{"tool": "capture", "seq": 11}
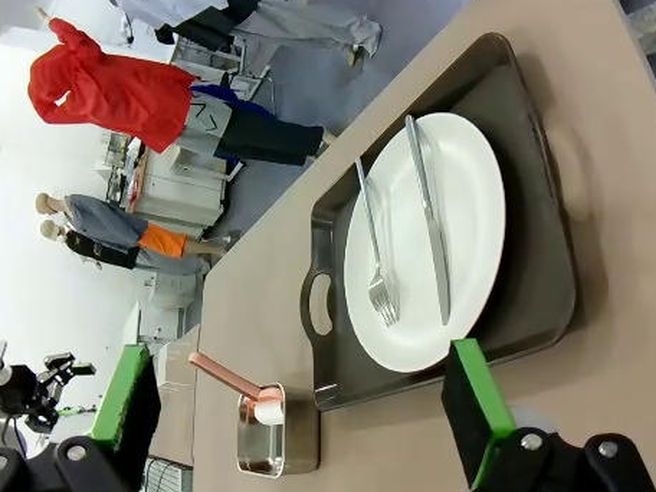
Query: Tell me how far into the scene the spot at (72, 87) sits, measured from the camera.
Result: approximately 87.6 inches
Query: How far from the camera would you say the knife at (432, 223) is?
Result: approximately 19.4 inches
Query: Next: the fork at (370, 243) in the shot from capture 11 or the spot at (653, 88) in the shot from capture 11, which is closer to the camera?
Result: the spot at (653, 88) in the shot from capture 11
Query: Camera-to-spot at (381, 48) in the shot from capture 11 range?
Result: approximately 99.8 inches
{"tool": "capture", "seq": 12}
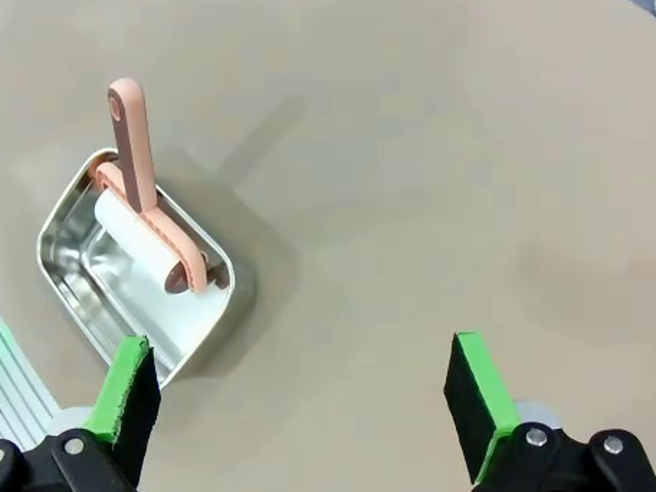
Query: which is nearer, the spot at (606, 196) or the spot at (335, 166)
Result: the spot at (606, 196)
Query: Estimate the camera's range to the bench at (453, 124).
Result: approximately 14.7 inches
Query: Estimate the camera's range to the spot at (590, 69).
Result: approximately 13.6 inches
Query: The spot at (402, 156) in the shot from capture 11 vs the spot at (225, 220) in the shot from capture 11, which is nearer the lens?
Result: the spot at (402, 156) in the shot from capture 11
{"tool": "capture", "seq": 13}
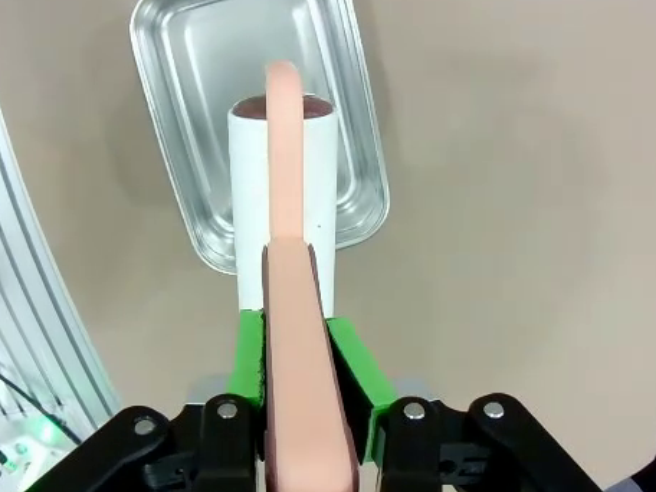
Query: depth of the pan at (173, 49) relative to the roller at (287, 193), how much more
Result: approximately 6.1 inches
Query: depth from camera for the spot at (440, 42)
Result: approximately 13.9 inches
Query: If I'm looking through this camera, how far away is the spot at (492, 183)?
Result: approximately 15.7 inches
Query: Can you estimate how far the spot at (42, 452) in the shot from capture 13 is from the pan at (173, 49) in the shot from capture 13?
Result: approximately 21.3 inches
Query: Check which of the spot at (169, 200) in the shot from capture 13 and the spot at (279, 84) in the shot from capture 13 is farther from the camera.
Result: the spot at (169, 200) in the shot from capture 13
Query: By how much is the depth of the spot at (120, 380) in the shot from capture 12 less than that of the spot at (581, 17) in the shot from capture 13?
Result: 9.7 inches
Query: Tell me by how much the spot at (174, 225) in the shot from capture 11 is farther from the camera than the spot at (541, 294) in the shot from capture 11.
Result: approximately 176.2 inches
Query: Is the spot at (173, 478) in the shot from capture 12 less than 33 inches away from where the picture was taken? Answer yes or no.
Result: yes
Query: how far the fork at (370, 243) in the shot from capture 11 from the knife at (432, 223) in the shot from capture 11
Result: approximately 4.5 inches
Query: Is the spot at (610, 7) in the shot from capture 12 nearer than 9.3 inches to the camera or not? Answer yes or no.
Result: no
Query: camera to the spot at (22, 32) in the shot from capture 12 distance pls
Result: approximately 22.0 inches
